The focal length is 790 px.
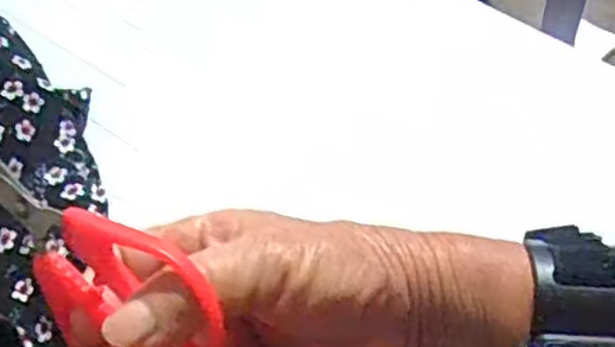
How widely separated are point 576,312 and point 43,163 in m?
0.25

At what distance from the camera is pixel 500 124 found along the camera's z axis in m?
0.48

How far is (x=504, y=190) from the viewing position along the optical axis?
0.50m

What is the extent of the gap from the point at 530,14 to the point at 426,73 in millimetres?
822

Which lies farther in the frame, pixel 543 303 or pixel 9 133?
pixel 9 133

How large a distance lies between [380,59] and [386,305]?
24.2 cm

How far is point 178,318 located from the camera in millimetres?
252

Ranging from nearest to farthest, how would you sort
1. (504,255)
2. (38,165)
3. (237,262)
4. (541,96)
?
(237,262) → (504,255) → (38,165) → (541,96)

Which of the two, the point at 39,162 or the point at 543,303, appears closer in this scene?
the point at 543,303

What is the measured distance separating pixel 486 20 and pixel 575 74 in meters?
0.06

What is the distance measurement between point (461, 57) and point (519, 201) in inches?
4.03

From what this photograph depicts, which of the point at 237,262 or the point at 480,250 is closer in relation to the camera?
the point at 237,262

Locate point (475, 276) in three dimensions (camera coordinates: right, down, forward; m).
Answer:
(0.060, 0.037, 0.282)

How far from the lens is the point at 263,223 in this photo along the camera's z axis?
279 mm

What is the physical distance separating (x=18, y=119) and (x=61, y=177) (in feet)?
0.12

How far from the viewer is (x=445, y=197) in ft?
1.69

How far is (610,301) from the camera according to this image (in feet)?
0.91

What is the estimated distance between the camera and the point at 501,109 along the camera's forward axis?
0.47 meters

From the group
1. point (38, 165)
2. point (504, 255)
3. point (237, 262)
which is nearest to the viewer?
point (237, 262)

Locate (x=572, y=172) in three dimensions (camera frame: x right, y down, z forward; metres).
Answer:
(0.159, -0.001, 0.471)

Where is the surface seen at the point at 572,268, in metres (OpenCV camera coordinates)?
(0.095, 0.034, 0.283)

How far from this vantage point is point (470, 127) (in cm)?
48.6

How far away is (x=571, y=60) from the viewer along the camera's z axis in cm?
43.4
